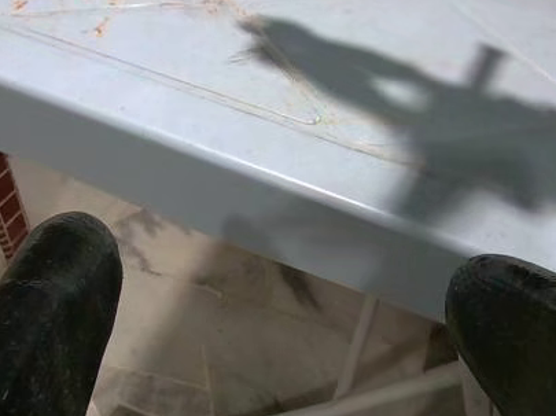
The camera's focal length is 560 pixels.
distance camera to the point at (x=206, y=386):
0.868 m
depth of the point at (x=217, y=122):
0.207 m
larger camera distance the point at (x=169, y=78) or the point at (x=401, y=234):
The point at (x=169, y=78)
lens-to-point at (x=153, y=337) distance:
0.908 m
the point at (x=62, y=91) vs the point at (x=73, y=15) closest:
The point at (x=62, y=91)
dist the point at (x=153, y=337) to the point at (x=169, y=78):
0.756 m
